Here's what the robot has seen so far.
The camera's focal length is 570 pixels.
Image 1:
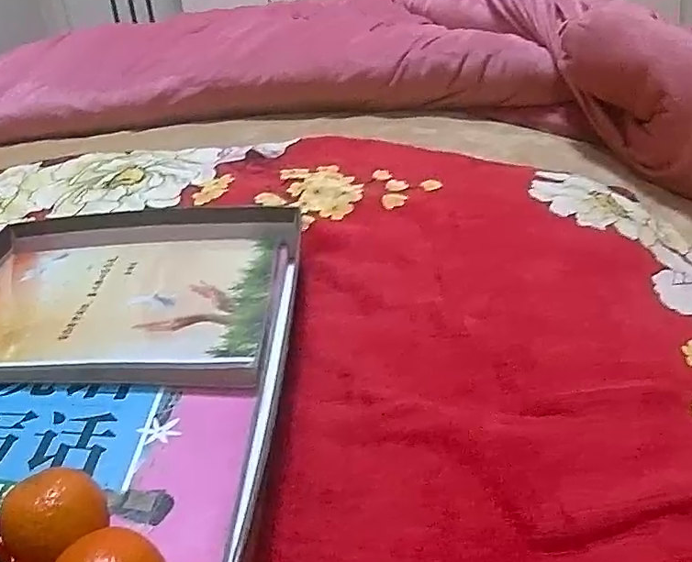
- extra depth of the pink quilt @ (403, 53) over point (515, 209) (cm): 28.3
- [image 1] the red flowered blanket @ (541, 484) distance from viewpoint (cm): 21.3
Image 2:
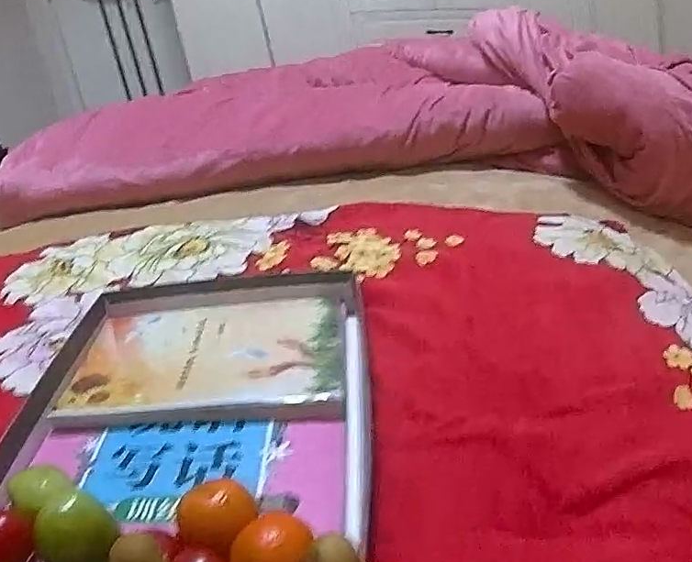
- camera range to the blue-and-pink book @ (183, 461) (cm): 30.9
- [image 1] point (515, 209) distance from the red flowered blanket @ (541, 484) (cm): 24.4
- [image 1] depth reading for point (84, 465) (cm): 21.2
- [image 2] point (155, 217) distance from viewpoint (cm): 74.6
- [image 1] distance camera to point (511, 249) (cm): 36.0
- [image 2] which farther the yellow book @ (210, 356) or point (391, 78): point (391, 78)
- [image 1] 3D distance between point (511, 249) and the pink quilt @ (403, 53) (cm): 43.3
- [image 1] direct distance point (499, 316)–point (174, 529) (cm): 20.2
